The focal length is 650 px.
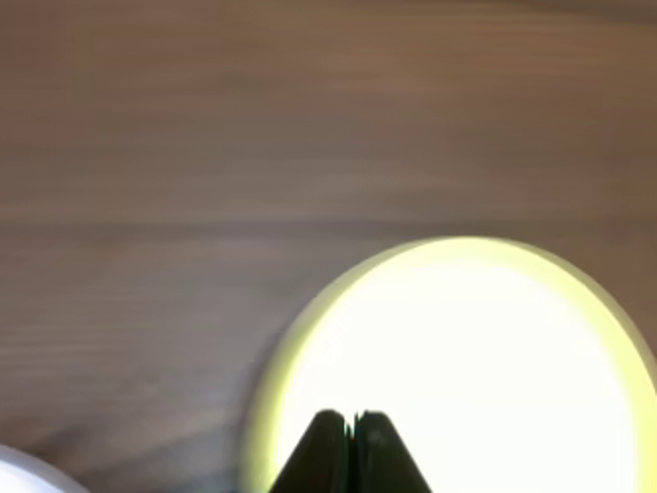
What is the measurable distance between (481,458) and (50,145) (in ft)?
0.839

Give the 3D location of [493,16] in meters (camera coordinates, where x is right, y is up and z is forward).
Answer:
(0.111, 0.154, 0.419)

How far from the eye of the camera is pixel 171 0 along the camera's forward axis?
1.187 ft

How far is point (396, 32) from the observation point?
394 mm

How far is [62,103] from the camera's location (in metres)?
0.325

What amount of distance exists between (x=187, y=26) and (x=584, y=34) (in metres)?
0.271

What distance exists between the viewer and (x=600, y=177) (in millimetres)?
393

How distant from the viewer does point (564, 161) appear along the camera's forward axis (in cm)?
39.0

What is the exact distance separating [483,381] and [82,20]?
0.282m

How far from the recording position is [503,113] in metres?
0.392

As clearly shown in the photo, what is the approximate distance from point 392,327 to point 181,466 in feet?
0.380

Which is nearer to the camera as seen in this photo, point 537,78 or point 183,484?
point 183,484

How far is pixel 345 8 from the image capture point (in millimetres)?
390

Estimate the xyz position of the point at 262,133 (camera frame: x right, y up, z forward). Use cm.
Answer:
(-3.5, 6.1, 34.6)

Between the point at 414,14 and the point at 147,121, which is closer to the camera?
the point at 147,121

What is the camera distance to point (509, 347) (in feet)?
1.078

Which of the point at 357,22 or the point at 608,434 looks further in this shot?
the point at 357,22

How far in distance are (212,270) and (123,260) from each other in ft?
0.135

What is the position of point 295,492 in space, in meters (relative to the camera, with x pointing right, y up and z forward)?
(-0.003, -0.026, 0.069)

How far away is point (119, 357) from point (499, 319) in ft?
0.612

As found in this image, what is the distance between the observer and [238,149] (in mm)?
340
